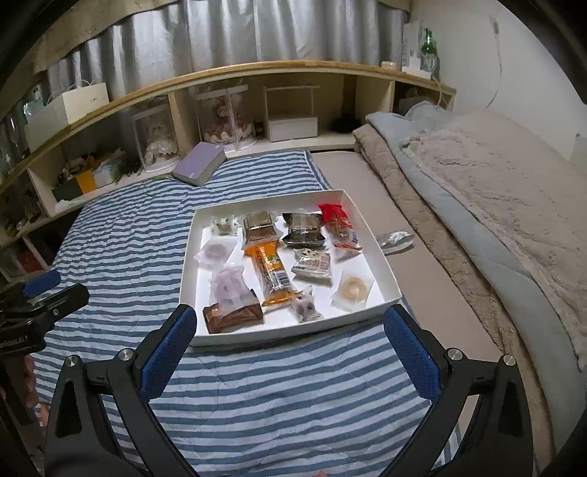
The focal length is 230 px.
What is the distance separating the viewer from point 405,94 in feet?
2.341

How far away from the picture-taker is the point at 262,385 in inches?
9.38

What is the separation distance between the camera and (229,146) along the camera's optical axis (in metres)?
0.665

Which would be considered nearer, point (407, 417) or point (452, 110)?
point (407, 417)

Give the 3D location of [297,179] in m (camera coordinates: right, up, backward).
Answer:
(0.022, 0.155, -0.557)

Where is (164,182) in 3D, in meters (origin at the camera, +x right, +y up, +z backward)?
(-0.349, 0.165, -0.550)

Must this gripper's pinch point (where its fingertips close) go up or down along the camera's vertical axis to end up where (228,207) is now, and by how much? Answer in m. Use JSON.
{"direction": "up", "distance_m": 0.103}

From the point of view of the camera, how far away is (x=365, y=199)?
529 millimetres

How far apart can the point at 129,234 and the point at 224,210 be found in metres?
0.243

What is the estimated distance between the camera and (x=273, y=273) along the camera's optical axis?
33.6 cm

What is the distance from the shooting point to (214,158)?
1.863 feet

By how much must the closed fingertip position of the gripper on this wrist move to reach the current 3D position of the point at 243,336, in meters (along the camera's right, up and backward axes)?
(-0.058, -0.084, -0.135)

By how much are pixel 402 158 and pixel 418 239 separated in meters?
0.203

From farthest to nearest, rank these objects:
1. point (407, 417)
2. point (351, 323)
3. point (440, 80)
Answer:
point (440, 80), point (351, 323), point (407, 417)

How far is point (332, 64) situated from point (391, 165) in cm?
33.9

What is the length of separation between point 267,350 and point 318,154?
23.03 inches

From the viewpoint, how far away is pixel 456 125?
1.398 feet

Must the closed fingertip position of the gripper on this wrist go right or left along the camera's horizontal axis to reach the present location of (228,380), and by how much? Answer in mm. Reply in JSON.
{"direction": "left", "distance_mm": 79}

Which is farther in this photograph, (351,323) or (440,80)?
(440,80)

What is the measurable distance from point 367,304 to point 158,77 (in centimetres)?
99.7

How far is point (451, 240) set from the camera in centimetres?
37.1

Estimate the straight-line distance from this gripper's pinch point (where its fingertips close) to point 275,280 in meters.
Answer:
0.199

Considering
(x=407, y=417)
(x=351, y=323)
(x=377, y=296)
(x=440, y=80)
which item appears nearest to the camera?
(x=407, y=417)

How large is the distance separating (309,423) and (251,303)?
7.40 inches

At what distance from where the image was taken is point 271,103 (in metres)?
0.661

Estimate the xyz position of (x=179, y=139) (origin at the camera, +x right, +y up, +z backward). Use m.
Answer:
(-0.316, 0.292, -0.552)
